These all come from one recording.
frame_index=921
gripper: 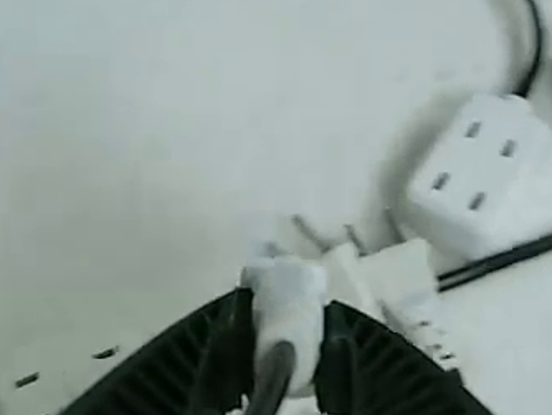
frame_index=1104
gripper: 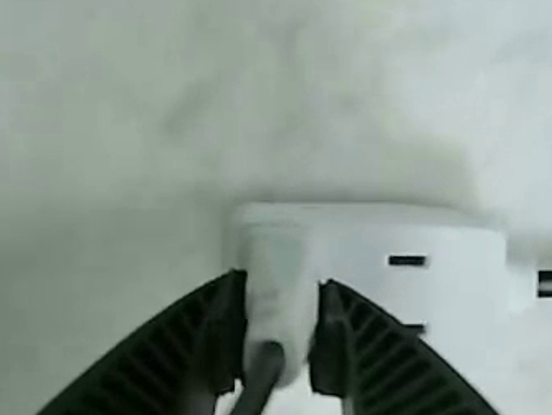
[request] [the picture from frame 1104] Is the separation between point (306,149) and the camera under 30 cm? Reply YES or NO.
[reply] YES
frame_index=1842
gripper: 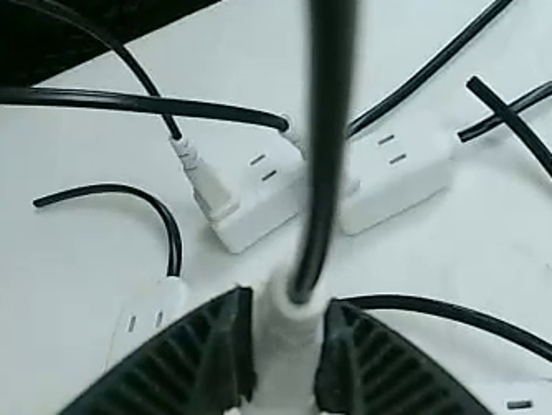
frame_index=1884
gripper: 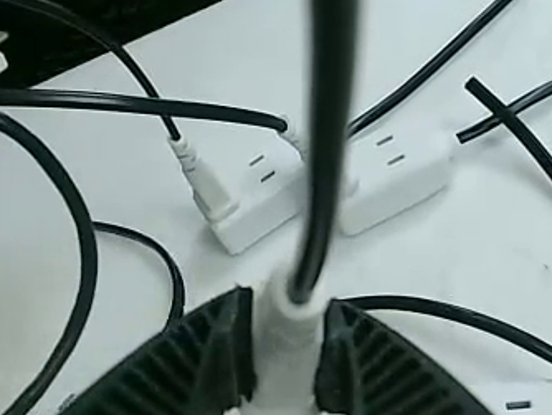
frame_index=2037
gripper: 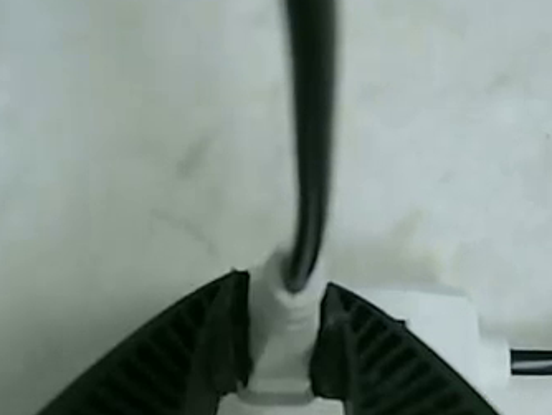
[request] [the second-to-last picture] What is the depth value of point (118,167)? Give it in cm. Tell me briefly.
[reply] Approximately 37.4 cm.
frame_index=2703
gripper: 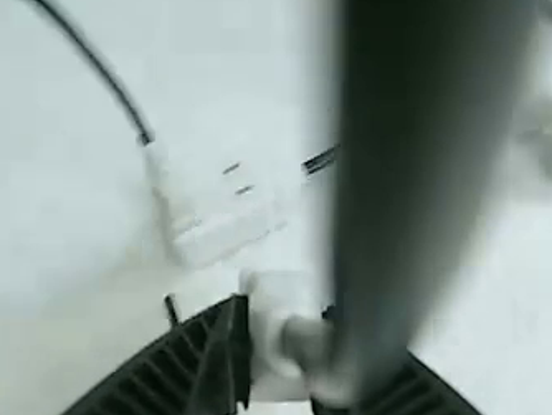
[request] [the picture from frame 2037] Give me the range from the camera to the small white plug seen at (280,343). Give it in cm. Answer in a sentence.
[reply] It's 12.7 cm away.
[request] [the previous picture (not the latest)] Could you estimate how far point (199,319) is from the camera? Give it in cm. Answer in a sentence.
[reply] I'd say 12.5 cm.
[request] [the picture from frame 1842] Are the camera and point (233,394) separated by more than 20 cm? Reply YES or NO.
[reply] NO
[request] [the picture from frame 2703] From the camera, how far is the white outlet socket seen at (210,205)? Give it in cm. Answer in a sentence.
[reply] Its depth is about 29.2 cm.
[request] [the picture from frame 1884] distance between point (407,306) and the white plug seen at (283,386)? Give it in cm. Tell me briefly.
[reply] Straight line: 13.5 cm.
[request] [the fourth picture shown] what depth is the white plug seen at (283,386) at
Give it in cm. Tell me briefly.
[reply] Close to 12.7 cm.
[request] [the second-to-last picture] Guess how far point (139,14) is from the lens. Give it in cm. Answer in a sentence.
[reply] It's about 19.1 cm away.
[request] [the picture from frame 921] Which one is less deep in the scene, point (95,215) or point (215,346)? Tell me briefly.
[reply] Point (215,346).
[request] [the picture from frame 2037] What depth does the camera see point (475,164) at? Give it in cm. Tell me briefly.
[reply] Depth: 17.6 cm.
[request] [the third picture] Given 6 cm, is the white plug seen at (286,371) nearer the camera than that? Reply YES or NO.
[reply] NO
